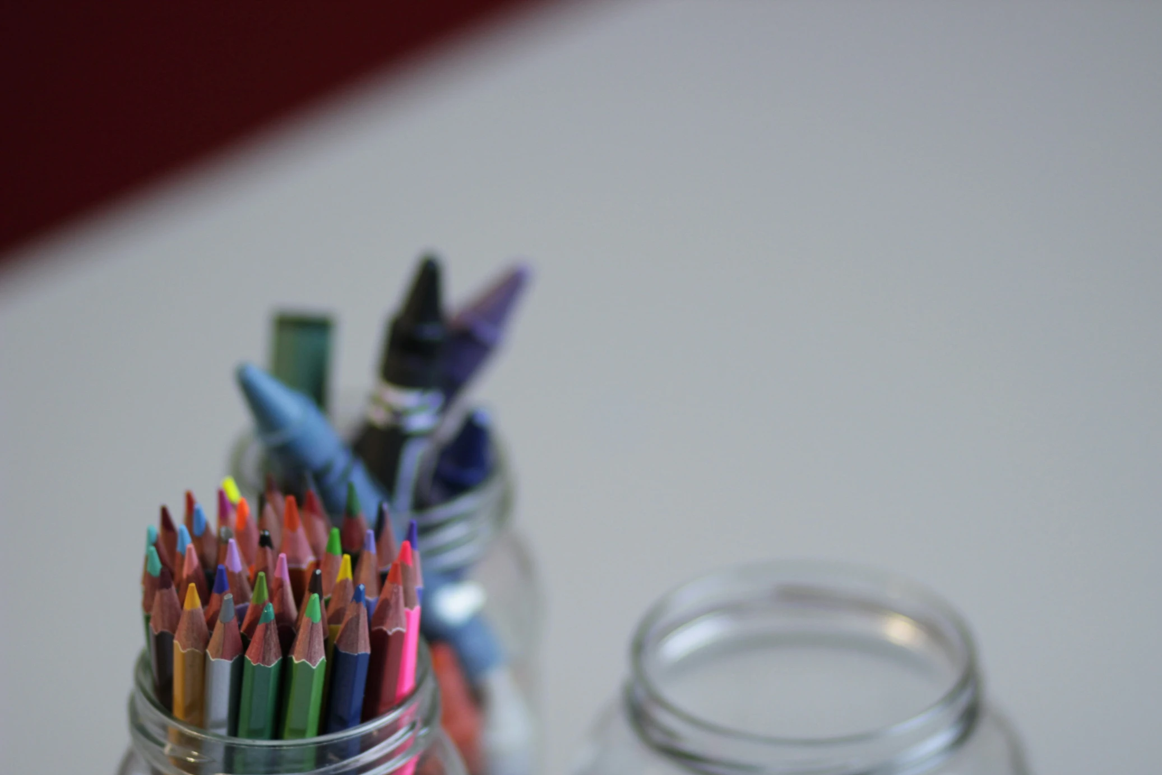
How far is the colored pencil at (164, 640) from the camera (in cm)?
72.6
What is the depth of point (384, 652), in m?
0.729
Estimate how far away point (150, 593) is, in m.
0.728
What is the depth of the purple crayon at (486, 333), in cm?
82.6
